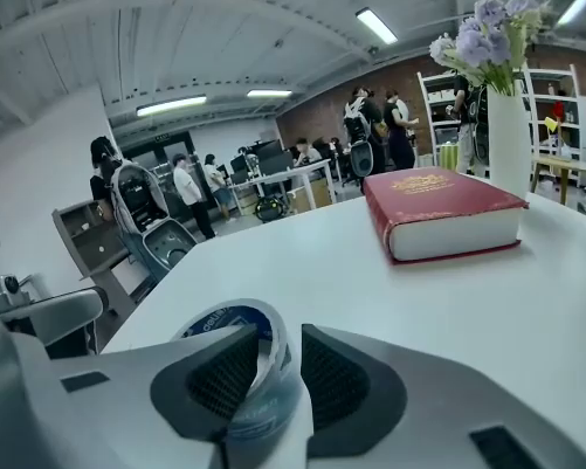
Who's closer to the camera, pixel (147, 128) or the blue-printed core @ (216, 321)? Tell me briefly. Looks like the blue-printed core @ (216, 321).
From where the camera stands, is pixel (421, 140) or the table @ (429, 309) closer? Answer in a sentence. The table @ (429, 309) is closest.
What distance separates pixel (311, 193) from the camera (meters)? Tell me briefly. Estimated at 2.32 meters.
